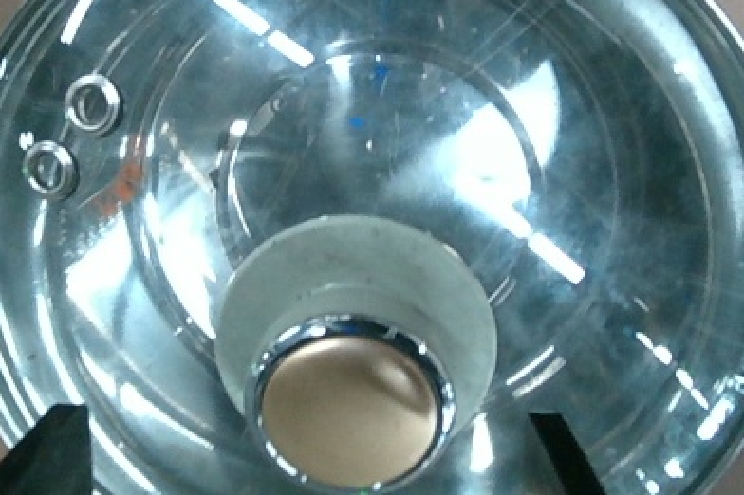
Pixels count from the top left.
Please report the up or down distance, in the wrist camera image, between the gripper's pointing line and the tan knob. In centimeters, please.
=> 1.7cm up
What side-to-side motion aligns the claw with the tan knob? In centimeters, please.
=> 1.0cm to the right
